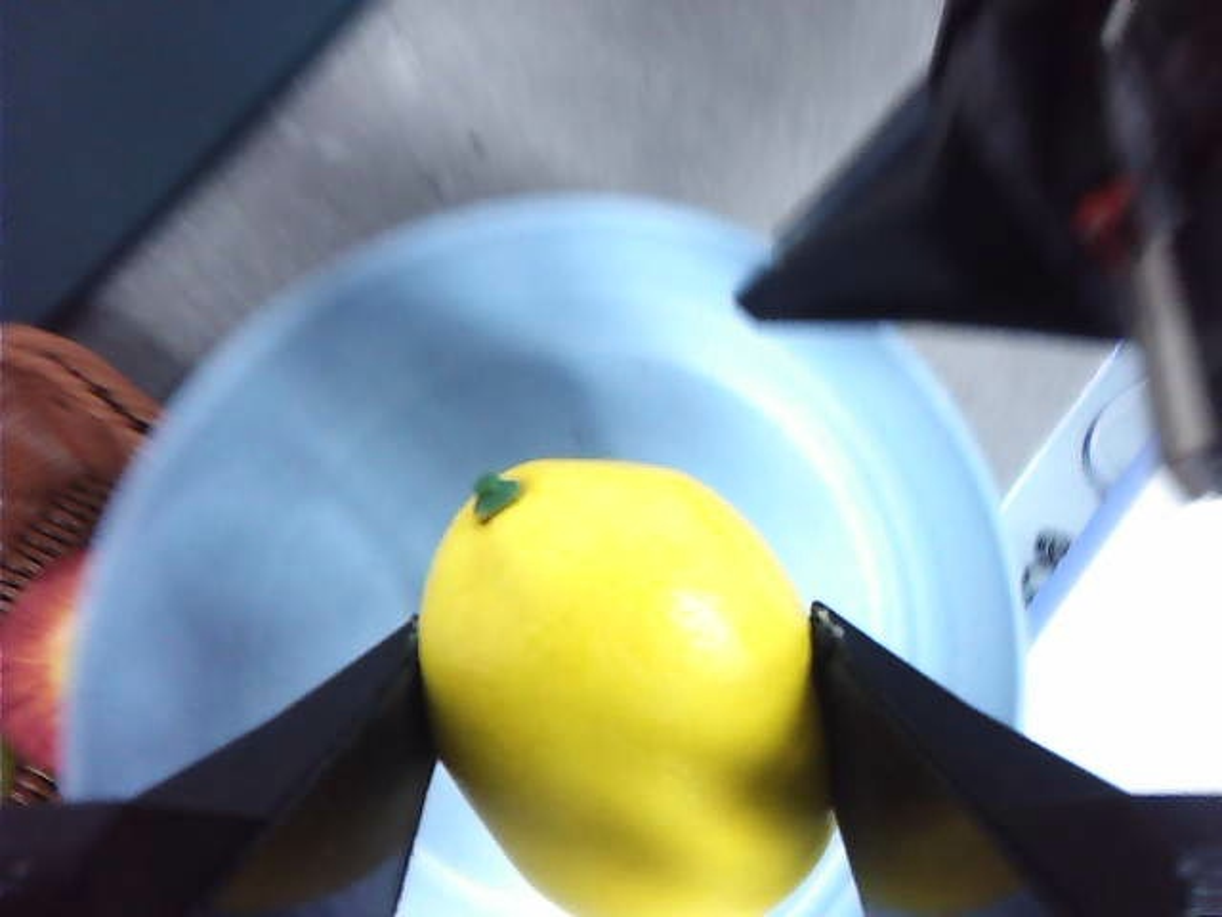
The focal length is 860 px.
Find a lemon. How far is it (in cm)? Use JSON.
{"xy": [623, 690], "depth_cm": 9.9}
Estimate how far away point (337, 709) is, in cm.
9.7
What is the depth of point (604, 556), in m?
0.103
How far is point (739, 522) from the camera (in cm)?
11.6
